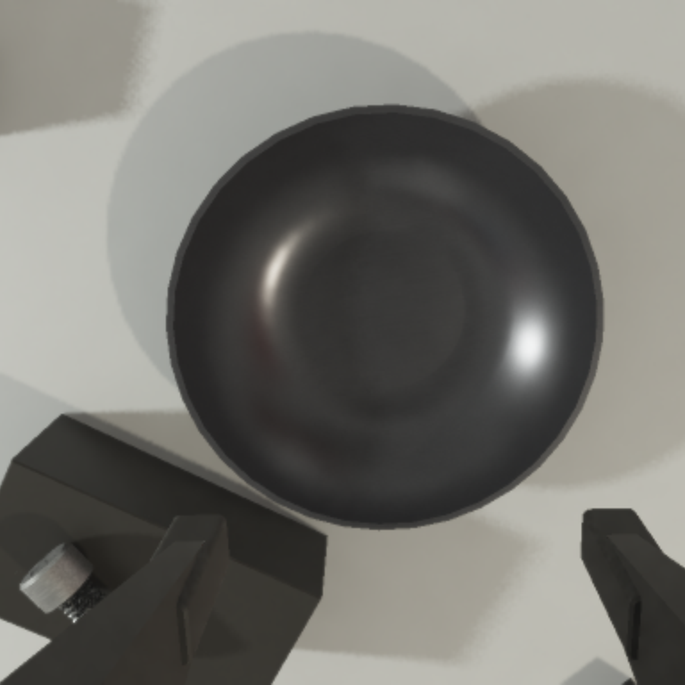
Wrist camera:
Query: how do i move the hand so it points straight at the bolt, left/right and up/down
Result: Left: 13 centimeters, down: 10 centimeters
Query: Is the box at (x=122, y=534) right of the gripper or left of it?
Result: Left
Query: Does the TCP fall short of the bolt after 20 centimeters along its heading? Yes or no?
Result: No
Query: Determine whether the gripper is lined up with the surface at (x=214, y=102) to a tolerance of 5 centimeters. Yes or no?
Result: No
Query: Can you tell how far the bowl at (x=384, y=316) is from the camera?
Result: ~35 centimeters
